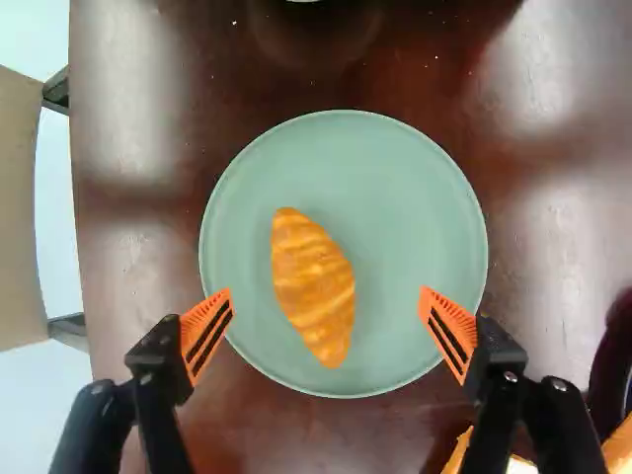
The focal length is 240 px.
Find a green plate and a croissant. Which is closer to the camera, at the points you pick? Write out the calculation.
Green plate: pixel (387, 193), depth ≈ 21.1 cm
Croissant: pixel (312, 274), depth ≈ 17.9 cm
Comparison: 17.9 < 21.1
Closer to the camera: croissant
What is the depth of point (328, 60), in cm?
22.0
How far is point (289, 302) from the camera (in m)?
0.184
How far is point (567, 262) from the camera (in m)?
0.208
